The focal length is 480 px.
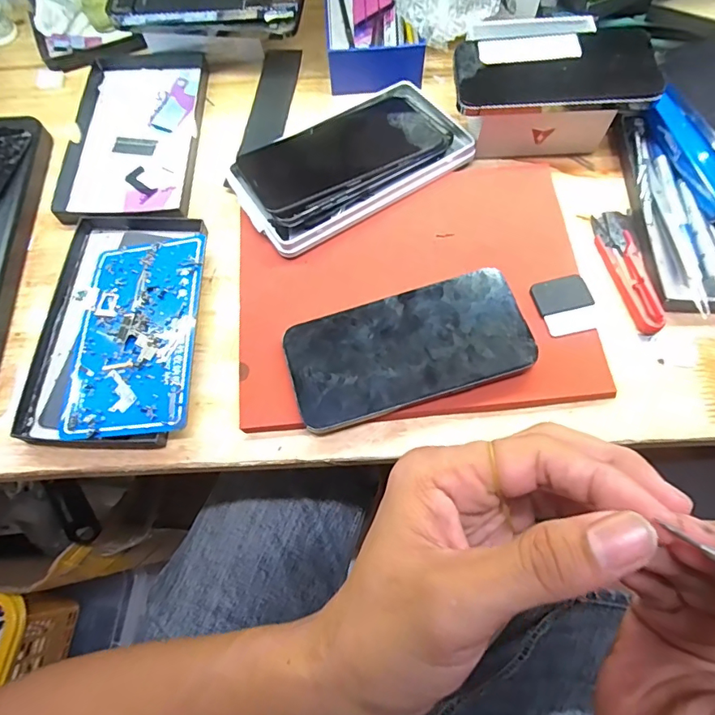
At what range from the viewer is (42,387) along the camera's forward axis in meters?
0.329

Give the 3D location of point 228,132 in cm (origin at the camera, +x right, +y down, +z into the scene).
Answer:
(-11.2, -19.5, 41.9)

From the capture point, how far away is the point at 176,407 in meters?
0.308

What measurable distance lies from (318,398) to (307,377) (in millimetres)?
17

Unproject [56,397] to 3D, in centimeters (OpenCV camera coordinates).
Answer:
(-20.6, 2.7, 33.1)

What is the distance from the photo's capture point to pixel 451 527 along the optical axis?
6.52 inches

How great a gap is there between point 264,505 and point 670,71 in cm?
47.6

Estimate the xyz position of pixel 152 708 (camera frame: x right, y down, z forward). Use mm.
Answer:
(-84, 144, 198)

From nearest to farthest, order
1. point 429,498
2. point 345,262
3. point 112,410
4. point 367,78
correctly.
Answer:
point 429,498, point 112,410, point 345,262, point 367,78

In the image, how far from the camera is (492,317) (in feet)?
1.059

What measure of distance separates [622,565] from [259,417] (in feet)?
0.746

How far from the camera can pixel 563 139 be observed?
15.01 inches

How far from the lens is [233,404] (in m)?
0.326

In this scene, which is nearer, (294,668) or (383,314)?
(294,668)

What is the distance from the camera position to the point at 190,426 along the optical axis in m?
0.327

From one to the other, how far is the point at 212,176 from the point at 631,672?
0.413 m

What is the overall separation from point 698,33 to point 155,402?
1.667 feet

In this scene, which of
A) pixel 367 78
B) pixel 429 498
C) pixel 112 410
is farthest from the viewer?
pixel 367 78

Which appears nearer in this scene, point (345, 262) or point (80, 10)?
point (345, 262)

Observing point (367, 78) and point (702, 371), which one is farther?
point (367, 78)

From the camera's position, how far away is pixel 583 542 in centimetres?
14.4

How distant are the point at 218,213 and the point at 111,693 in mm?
313

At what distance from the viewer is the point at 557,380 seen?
32.4 cm
